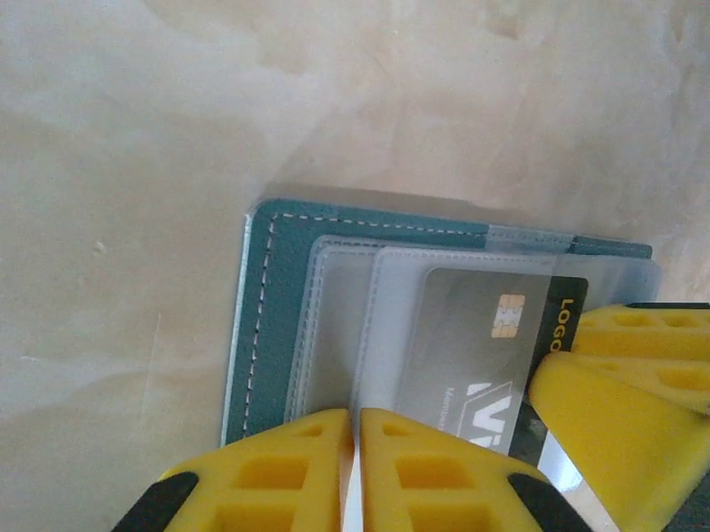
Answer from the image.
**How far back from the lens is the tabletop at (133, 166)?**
6.3cm

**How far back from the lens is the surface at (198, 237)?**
7.2cm

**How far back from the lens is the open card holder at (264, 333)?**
8.0cm

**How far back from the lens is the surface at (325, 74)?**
7.6cm

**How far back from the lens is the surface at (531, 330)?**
11.2cm

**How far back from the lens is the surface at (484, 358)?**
10.7cm

